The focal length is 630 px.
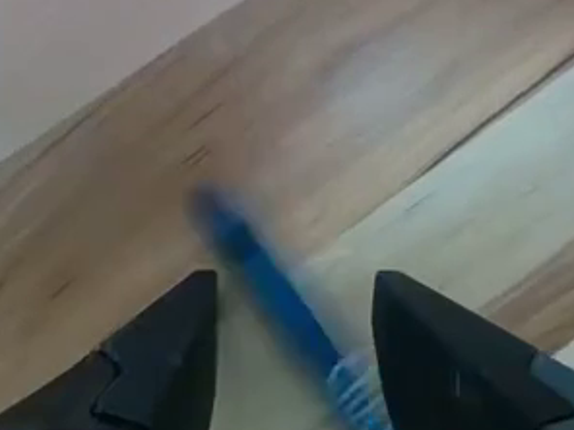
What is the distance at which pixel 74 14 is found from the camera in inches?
4.01

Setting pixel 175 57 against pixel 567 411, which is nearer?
pixel 567 411

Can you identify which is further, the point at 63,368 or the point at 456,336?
the point at 63,368

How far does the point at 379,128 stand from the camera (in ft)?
0.372

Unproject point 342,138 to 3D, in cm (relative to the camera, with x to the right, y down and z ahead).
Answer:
(1.0, -1.4, 11.2)

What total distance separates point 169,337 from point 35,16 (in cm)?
6.0

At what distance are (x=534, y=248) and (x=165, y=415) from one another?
82mm

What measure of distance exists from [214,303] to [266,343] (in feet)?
0.073

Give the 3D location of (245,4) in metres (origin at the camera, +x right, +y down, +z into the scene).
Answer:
(-0.007, -0.036, 0.107)

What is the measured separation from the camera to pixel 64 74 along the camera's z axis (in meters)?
0.102

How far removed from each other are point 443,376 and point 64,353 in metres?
0.063

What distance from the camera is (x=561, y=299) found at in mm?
123

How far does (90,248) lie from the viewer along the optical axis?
0.106 m

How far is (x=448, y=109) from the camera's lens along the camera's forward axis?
0.115m

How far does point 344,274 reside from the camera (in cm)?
11.5

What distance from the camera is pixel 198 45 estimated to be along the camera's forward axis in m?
0.106
